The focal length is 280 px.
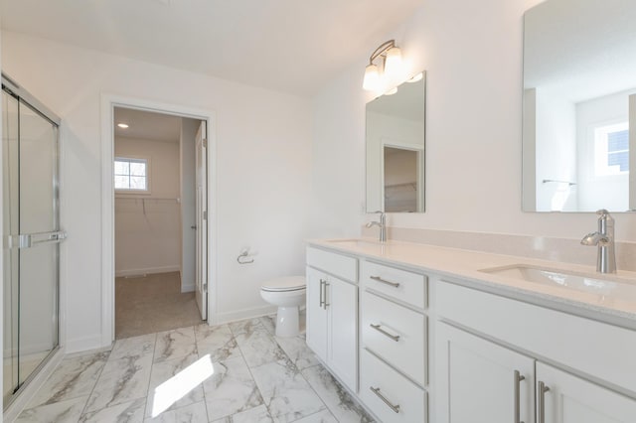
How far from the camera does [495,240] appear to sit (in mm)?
1376

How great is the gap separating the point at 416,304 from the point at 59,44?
3030mm

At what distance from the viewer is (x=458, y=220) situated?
5.16ft

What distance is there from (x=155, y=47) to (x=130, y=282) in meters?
3.54

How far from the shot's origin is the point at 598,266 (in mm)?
976

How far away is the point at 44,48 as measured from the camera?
2055mm

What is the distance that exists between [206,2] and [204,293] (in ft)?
7.67

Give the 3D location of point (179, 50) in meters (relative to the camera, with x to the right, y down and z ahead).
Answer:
(-1.10, -1.28, 2.21)

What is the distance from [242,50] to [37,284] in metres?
2.20

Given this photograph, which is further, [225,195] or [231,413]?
[225,195]

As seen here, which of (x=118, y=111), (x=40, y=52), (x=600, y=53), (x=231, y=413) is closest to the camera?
(x=600, y=53)

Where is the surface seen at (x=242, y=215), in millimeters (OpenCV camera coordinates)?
(-753, 45, 2789)

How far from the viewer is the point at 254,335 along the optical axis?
241cm

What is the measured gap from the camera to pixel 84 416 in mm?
1450

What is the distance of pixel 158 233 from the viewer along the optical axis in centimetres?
492

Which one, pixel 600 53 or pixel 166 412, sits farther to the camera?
pixel 166 412

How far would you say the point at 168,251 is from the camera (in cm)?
499

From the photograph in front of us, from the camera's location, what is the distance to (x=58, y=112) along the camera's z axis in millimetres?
2098

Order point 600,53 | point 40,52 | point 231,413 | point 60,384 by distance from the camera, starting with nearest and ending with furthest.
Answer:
1. point 600,53
2. point 231,413
3. point 60,384
4. point 40,52

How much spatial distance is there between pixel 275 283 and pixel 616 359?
2.09 meters

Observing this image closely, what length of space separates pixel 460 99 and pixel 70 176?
2.77m

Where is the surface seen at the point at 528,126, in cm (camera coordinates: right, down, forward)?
(95, -39, 126)

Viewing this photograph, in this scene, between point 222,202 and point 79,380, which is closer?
point 79,380
